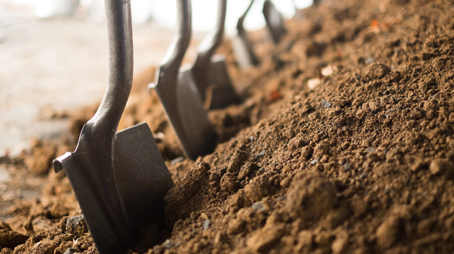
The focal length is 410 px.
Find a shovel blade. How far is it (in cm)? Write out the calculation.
Pixel: (140, 176)
Edge pixels: (134, 125), (147, 225)
Span in the image = sqrt((147 - 134)^2 + (225 - 125)^2) = 101 px
True span: about 18.5 cm
Depth = focal length * true span / span in the image = 410 * 18.5 / 101 = 75.1 cm
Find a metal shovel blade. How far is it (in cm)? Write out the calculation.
Pixel: (128, 182)
Edge pixels: (114, 251), (124, 129)
Span in the image = sqrt((124 - 114)^2 + (251 - 129)^2) = 122 px
True span: about 21.6 cm
Depth = focal length * true span / span in the image = 410 * 21.6 / 122 = 72.6 cm
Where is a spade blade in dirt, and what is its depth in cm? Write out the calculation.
Pixel: (221, 83)
Edge pixels: (215, 54), (225, 106)
Span in the image = sqrt((225 - 215)^2 + (106 - 54)^2) = 53 px
True span: about 16.9 cm
Depth = focal length * true span / span in the image = 410 * 16.9 / 53 = 130.7 cm
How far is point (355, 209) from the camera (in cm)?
56.3
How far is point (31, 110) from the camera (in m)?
1.388
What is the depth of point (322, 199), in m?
0.566
